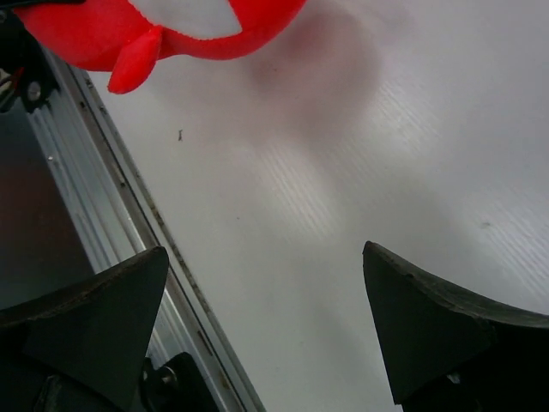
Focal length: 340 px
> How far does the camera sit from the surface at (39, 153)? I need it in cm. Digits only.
48.1
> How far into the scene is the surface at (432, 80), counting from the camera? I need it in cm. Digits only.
24.6
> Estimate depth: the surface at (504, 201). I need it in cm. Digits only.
22.3
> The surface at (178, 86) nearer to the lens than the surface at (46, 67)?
Yep.
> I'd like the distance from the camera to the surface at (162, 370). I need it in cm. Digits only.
36.1
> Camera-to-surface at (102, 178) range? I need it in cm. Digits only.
41.5
